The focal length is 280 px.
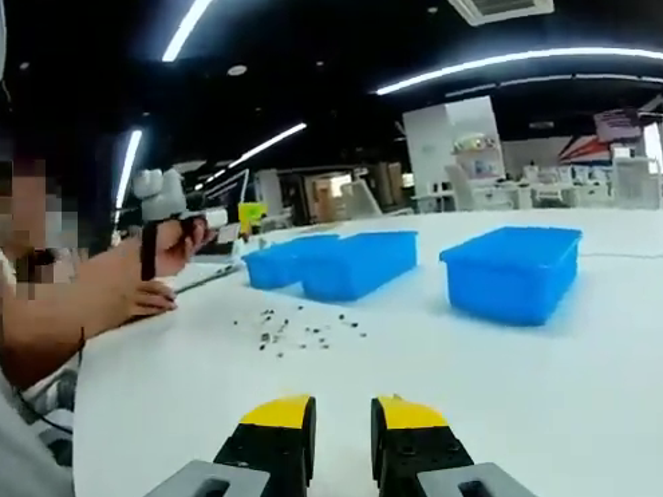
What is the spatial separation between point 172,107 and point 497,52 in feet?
14.292

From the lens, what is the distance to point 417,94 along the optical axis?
13.877ft

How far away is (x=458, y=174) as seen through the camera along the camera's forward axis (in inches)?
83.16

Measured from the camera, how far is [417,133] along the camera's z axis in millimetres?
4713

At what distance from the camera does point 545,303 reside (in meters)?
0.181

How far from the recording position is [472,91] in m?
3.995

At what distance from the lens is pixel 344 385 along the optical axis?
0.603 feet

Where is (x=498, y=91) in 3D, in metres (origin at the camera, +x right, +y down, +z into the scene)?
(3.085, -3.018, 4.026)

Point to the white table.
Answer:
(603,383)

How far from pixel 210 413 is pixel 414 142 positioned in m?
5.310

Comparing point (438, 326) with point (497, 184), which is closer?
point (438, 326)

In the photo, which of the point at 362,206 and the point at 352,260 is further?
the point at 362,206

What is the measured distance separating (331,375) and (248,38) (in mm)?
3138

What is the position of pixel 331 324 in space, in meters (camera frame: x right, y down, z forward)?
(0.000, 0.080, 0.288)

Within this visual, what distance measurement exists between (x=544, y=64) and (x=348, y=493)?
5049mm

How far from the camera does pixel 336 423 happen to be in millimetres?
145

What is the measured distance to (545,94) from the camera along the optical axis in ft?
11.369

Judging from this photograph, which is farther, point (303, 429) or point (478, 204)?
point (478, 204)
